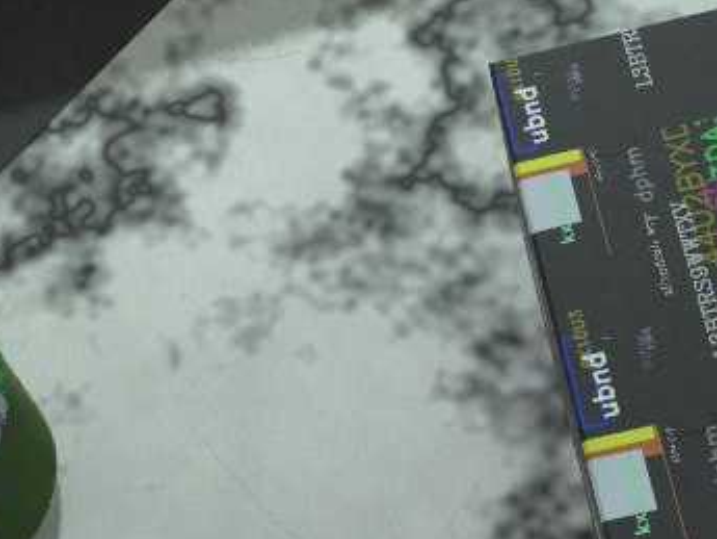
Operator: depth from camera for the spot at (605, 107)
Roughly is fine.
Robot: About 40 cm from the camera.
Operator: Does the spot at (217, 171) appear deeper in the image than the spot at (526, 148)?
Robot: yes
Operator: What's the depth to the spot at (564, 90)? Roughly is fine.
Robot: 40 cm.
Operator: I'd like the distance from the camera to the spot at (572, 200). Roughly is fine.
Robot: Roughly 39 cm.
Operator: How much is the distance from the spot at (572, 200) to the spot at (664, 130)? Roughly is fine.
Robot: It comes to 2 cm.
